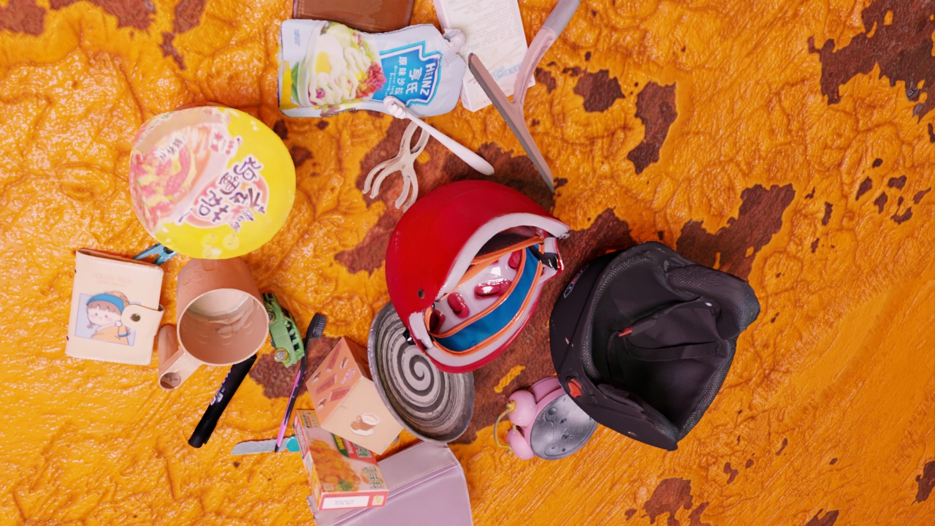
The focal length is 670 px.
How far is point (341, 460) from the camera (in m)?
0.771
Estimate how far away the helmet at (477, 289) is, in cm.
76.0
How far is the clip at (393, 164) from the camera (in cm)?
73.4
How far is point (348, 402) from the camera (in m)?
0.763
